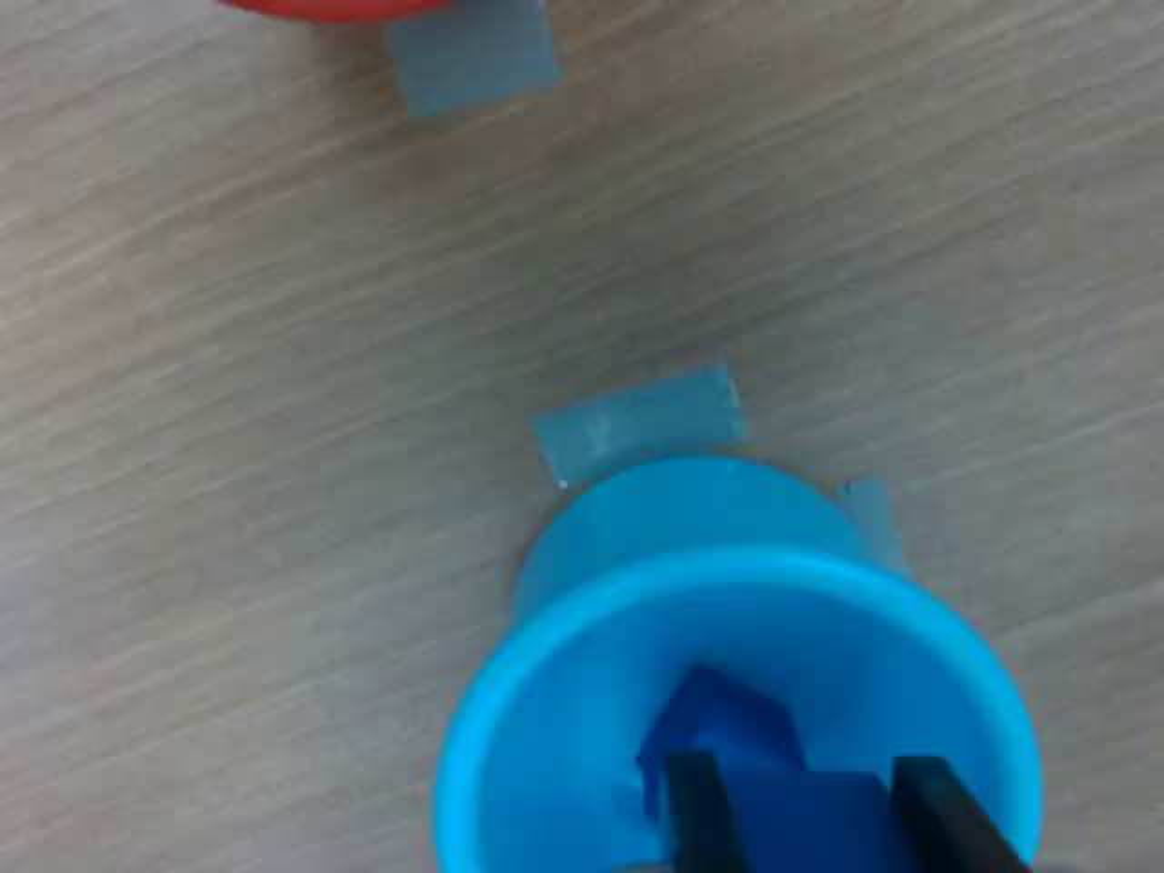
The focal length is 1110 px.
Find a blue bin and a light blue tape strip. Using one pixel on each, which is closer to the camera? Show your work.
Blue bin: at (713, 562), depth ≈ 17.4 cm
Light blue tape strip: at (688, 413), depth ≈ 24.1 cm
Comparison: 17.4 < 24.1
Closer to the camera: blue bin
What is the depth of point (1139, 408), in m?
0.240
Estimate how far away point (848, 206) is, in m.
0.228
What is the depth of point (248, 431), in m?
0.243
